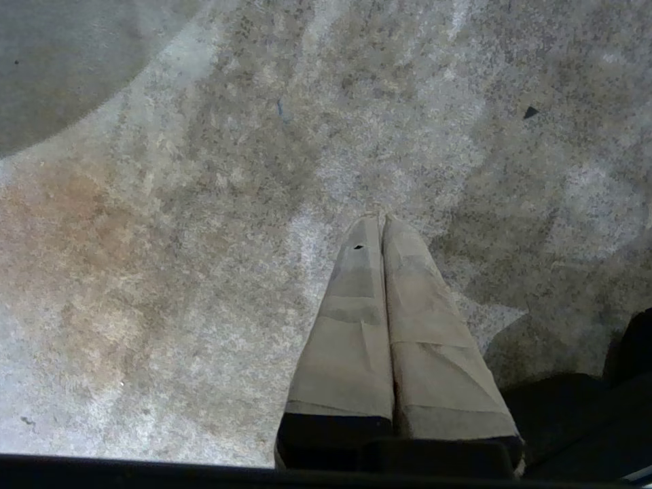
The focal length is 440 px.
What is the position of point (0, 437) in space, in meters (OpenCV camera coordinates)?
(-0.431, 0.256, 0.583)

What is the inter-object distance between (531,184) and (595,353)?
21.5cm

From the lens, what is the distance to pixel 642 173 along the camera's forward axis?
16.89 inches

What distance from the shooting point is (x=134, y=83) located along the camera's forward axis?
1.457ft

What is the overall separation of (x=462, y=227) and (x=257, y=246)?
0.221 meters

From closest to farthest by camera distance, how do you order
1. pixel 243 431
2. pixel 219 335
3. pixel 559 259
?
1. pixel 559 259
2. pixel 219 335
3. pixel 243 431

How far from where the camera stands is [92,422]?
1.853 ft

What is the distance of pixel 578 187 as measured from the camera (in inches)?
17.24

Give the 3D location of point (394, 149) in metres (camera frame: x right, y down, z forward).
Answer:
(0.069, -0.096, 0.443)

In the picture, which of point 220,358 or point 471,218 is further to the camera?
point 220,358

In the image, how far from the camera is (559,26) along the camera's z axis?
400 millimetres

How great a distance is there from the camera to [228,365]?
0.525 meters

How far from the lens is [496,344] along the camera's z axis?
493 mm

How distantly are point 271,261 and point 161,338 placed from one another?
168mm

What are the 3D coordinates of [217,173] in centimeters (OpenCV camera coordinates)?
(-11.3, -7.4, 46.2)

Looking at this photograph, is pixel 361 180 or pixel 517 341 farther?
pixel 517 341

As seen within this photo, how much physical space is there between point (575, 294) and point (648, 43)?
0.254 meters

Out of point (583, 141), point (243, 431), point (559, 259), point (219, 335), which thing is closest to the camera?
point (583, 141)

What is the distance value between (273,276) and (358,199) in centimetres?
12.7

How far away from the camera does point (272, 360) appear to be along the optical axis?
0.520 meters

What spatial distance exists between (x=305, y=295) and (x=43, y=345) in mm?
332

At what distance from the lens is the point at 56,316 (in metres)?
0.527

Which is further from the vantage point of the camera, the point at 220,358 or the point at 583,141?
the point at 220,358
